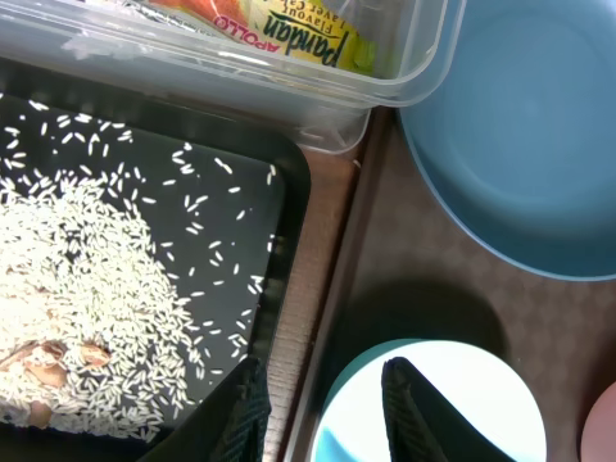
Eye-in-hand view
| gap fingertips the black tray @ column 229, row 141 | 0.161 metres |
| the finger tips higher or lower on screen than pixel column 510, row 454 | higher |
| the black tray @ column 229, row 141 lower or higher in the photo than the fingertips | higher |
